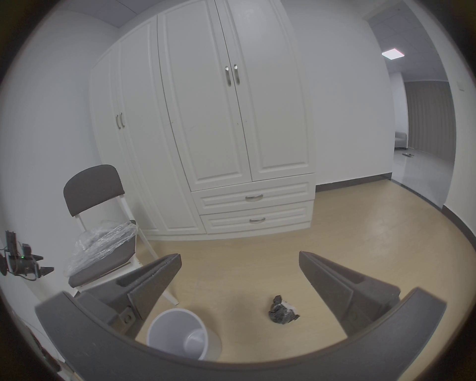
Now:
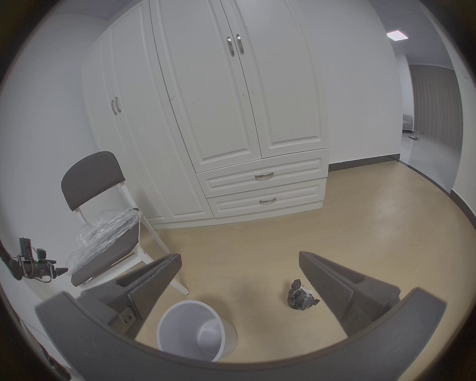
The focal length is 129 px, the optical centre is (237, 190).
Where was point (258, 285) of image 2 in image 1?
[243, 300]
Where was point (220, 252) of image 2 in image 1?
[210, 266]
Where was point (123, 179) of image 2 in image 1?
[122, 192]
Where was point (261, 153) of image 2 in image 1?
[251, 176]
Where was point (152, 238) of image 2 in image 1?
[146, 248]
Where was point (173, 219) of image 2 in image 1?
[167, 232]
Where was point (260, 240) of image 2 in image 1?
[249, 257]
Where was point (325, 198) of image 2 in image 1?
[314, 218]
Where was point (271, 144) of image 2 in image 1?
[261, 168]
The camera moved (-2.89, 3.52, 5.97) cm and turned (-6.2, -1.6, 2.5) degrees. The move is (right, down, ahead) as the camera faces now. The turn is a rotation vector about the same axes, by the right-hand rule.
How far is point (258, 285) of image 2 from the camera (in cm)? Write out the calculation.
Match in image 1: (243, 300)
Lens distortion: too large to triangulate
Depth by eye ≈ 53.0 cm
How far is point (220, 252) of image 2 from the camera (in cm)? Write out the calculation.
Match in image 1: (210, 266)
Lens distortion: too large to triangulate
Depth by eye ≈ 76.1 cm
